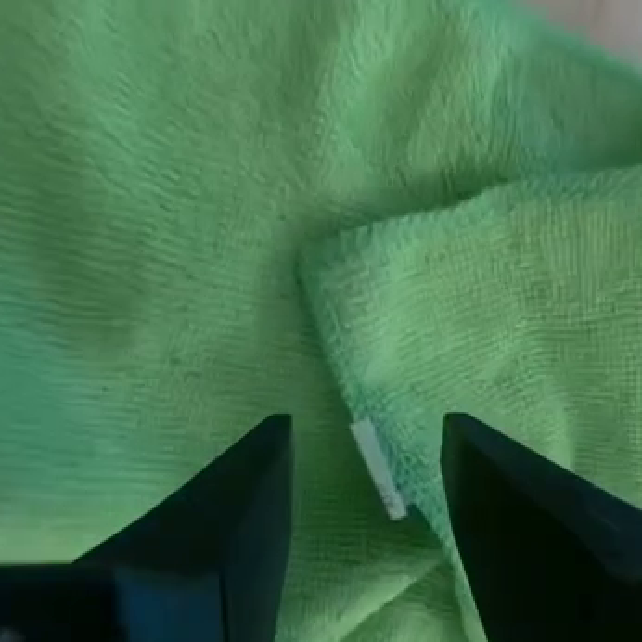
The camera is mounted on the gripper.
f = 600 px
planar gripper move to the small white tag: 0.4 cm right, 2.3 cm down
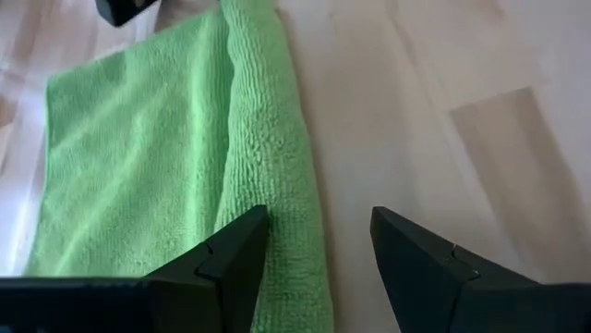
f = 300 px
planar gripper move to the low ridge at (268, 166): 2.2 cm left, 1.5 cm up
